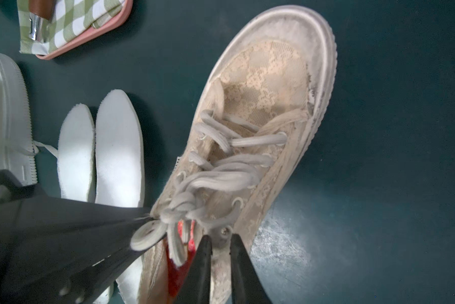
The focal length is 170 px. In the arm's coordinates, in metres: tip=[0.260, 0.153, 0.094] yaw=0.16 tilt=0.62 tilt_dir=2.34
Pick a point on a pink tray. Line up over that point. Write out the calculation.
Pink tray: pixel (91, 33)
Going straight down, the gripper lands at: (215, 246)
Gap right in the image ≈ -0.213 m
Gap up in the image ≈ 0.206 m
Image right, in the arm's axes = (cos(yaw), sin(yaw)) = (cos(0.16), sin(0.16)) = (0.987, 0.159)
Image up, in the arm's axes = (-sin(yaw), cos(yaw)) = (-0.159, 0.987)
Move = gap right × image right + gap up × image up = -0.213 × (0.987, 0.159) + 0.206 × (-0.159, 0.987) = (-0.243, 0.169) m
Target = tip + move = (0.260, 0.153) + (-0.243, 0.169) = (0.017, 0.322) m
Length of the move = √((-0.243)² + 0.169²) = 0.296 m
Lined up before moving (within 0.02 m)? 0.296 ≥ 0.02, so no
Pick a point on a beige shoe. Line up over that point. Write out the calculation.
Beige shoe: pixel (262, 107)
Going straight down, the gripper lands at: (215, 246)
Gap right in the image ≈ 0.020 m
Gap up in the image ≈ 0.084 m
Image right, in the arm's axes = (cos(yaw), sin(yaw)) = (cos(0.16), sin(0.16)) = (0.987, 0.159)
Image up, in the arm's axes = (-sin(yaw), cos(yaw)) = (-0.159, 0.987)
Move = gap right × image right + gap up × image up = 0.020 × (0.987, 0.159) + 0.084 × (-0.159, 0.987) = (0.006, 0.086) m
Target = tip + move = (0.260, 0.153) + (0.006, 0.086) = (0.266, 0.239) m
Length of the move = √(0.006² + 0.086²) = 0.086 m
Lined up before moving (within 0.02 m)? 0.086 ≥ 0.02, so no
